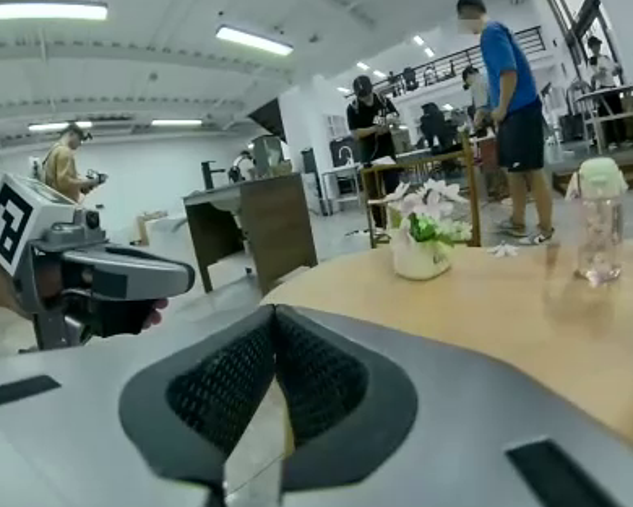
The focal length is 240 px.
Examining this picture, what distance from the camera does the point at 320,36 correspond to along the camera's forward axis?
279.8cm

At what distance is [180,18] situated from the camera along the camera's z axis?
169.3cm

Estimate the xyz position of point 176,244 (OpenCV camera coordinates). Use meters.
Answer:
(-1.388, -0.037, 2.228)

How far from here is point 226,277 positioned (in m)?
2.100

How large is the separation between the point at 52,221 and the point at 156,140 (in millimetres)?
5820

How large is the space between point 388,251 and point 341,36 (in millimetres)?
4006

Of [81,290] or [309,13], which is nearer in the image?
[81,290]

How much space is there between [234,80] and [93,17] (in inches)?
119.24

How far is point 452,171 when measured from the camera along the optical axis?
363.4cm

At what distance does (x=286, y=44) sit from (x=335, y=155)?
81.95 inches

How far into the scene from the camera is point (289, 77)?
12.805ft

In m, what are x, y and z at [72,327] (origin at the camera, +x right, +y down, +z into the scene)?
(-0.202, 0.079, 0.155)

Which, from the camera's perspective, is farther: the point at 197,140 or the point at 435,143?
the point at 197,140

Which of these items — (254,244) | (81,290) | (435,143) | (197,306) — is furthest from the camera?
(435,143)

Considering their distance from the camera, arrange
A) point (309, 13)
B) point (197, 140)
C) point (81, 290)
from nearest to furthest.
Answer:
point (81, 290), point (309, 13), point (197, 140)

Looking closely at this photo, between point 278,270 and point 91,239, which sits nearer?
point 91,239

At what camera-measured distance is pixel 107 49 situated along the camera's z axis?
1.639 m

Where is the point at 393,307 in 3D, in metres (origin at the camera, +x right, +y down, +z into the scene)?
(0.135, 0.098, 0.442)

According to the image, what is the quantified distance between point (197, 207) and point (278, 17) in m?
2.716

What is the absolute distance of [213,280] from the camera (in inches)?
81.38

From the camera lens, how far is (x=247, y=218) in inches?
46.05

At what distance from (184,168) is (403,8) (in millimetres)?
5217

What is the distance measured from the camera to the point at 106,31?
1398 millimetres
